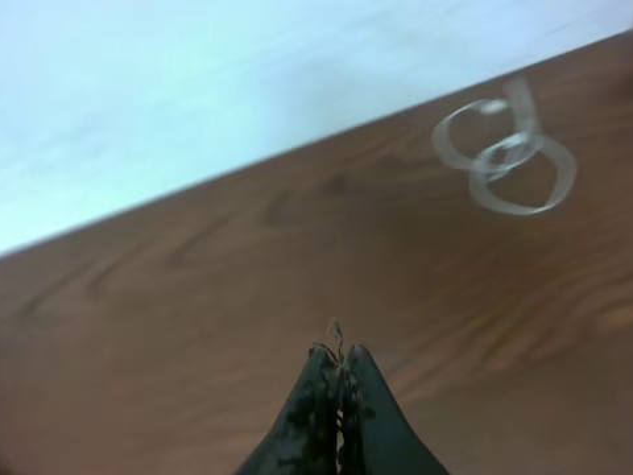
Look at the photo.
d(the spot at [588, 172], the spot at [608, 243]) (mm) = 95
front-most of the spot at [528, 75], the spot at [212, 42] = spot at [212, 42]
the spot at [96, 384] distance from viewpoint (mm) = 488
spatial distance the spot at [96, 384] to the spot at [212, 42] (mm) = 392
